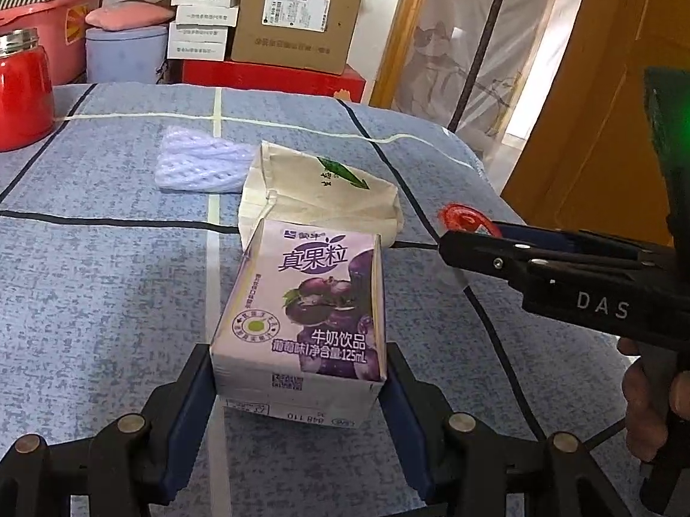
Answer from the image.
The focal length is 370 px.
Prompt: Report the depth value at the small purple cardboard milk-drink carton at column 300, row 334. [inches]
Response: 4.2 inches.

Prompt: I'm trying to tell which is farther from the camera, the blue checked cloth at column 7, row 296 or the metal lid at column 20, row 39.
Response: The metal lid.

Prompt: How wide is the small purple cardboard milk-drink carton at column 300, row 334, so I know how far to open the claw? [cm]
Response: 5.0 centimetres.

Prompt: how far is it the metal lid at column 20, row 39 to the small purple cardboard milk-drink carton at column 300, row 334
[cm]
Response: 33.4 centimetres.

